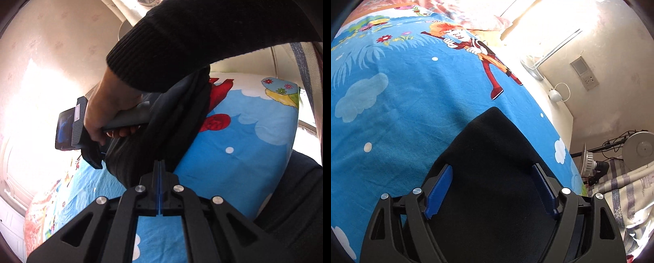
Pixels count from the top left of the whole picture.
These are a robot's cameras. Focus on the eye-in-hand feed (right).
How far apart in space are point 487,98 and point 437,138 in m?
0.115

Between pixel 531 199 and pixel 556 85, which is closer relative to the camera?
pixel 531 199

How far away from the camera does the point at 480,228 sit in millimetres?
116

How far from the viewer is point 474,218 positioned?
0.118 m

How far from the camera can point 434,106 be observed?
0.153m

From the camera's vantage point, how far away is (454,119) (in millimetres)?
163

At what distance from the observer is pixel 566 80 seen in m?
0.541

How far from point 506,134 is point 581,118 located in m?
0.676

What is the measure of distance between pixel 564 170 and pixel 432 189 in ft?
1.020

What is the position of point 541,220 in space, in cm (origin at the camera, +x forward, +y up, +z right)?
(13.8, -12.5, 6.9)

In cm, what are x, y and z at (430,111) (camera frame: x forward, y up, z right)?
(14.7, 2.9, -8.3)

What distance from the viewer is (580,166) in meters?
0.409

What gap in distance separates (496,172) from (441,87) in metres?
0.146

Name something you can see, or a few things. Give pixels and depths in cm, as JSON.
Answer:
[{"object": "bed", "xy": [392, 113], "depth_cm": 11.4}]

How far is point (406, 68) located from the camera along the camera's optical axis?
14.2 centimetres

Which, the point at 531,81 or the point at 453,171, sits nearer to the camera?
the point at 453,171

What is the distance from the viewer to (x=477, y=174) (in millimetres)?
128
